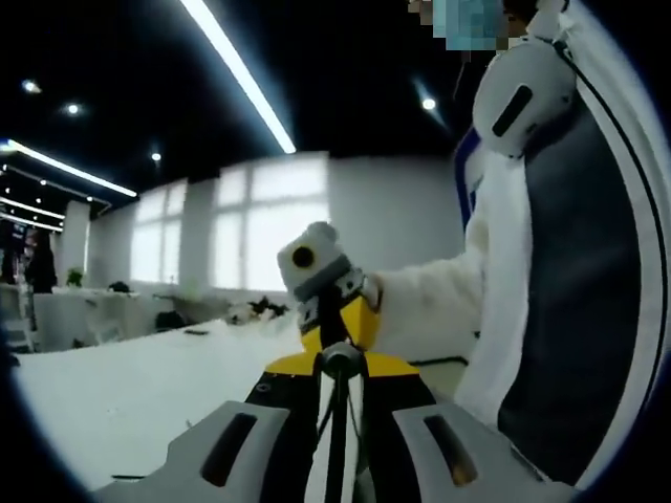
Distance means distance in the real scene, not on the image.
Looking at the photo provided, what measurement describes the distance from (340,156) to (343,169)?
19.6 cm

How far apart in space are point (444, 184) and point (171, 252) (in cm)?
403.9

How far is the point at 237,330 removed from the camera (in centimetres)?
132.9

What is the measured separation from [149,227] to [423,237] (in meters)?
4.370

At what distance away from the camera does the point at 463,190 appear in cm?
222.2

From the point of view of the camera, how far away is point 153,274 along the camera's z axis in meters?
2.745

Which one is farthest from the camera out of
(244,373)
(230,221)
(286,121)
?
(230,221)

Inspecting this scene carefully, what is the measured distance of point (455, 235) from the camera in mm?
2407

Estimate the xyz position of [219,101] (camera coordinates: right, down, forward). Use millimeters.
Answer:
(-1392, -1772, 1866)

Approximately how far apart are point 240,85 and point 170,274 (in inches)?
112.52

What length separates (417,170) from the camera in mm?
2544

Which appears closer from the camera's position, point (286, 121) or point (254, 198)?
point (286, 121)

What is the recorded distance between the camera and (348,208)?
2578mm

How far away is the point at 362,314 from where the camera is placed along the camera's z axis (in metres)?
0.148

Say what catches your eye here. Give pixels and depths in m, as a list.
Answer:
- gland [341, 359]: 0.109 m

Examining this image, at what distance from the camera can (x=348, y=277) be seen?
23.2 centimetres

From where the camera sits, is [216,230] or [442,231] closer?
[442,231]

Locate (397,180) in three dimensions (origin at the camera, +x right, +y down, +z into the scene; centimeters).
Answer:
(72.4, -88.1, 255.6)
